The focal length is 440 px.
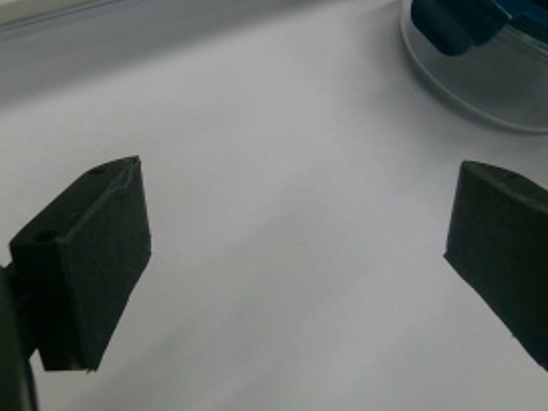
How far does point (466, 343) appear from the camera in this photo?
0.170 m

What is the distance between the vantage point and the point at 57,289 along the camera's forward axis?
7.1 centimetres

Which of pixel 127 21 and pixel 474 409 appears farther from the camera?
pixel 127 21

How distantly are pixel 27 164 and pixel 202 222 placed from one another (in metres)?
0.073

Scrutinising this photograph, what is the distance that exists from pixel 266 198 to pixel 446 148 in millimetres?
102

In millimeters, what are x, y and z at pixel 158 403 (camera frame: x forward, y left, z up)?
(138, 37, -63)

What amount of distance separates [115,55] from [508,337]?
214 millimetres

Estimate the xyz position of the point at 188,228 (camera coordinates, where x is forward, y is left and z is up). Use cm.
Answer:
(17.1, 3.4, -0.9)

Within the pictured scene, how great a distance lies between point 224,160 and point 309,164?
0.038 meters

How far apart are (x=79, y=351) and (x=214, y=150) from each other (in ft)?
0.421

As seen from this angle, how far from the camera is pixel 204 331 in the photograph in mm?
153

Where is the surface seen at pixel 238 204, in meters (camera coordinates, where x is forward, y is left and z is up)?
(0.181, 0.015, 0.000)

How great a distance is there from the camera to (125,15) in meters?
0.225

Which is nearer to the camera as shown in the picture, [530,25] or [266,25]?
[530,25]

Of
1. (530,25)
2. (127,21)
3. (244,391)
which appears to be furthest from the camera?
(127,21)

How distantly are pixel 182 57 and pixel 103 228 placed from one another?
0.158 meters

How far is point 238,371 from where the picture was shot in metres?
0.148

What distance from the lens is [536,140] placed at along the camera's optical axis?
0.785 feet

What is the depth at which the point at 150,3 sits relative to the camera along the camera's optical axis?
23.4cm

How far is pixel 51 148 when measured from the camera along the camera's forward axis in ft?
0.581

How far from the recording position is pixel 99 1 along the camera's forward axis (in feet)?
0.728

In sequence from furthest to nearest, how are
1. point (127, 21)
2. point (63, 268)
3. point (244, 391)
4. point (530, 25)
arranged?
point (127, 21), point (530, 25), point (244, 391), point (63, 268)

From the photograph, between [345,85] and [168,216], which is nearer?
[168,216]
